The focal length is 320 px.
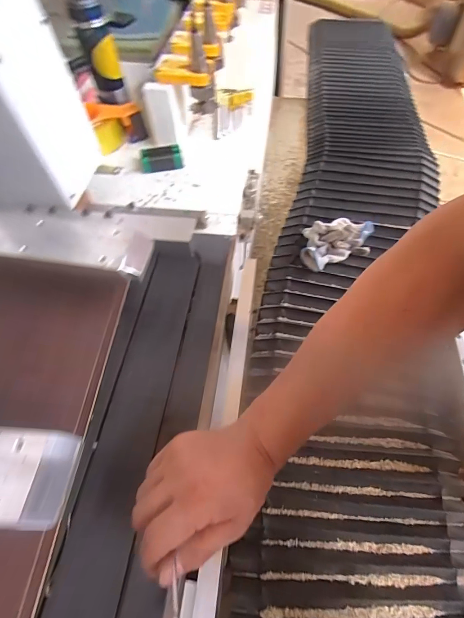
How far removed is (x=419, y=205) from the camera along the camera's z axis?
0.770 m

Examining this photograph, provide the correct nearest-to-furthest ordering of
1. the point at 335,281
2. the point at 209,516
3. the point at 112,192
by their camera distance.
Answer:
the point at 209,516 < the point at 112,192 < the point at 335,281

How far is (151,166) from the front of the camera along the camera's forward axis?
639mm

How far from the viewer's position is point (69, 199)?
52.7 centimetres

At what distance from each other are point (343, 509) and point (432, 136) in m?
2.577

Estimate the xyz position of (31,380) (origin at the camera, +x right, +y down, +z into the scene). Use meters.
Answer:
(-0.226, 0.084, 0.375)

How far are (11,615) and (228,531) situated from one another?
483 mm

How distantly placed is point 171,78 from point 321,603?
2.841ft

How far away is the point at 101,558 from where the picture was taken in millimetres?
301

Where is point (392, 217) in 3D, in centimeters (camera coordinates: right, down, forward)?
(39.8, -22.2, 76.4)

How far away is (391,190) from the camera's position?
815 millimetres

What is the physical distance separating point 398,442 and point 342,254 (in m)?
0.403

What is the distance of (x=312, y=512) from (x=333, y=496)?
41 mm

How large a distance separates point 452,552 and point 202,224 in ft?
2.074

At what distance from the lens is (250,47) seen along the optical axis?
1198mm

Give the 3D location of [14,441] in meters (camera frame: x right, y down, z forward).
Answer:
(-0.177, 0.110, 0.269)

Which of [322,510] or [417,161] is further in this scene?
[417,161]

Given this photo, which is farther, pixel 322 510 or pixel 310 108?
pixel 310 108

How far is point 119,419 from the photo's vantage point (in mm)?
370

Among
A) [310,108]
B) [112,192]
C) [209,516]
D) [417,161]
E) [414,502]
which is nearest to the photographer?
[209,516]

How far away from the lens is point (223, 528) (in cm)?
24.1

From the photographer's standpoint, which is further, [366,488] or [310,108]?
[310,108]

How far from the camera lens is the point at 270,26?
1168mm
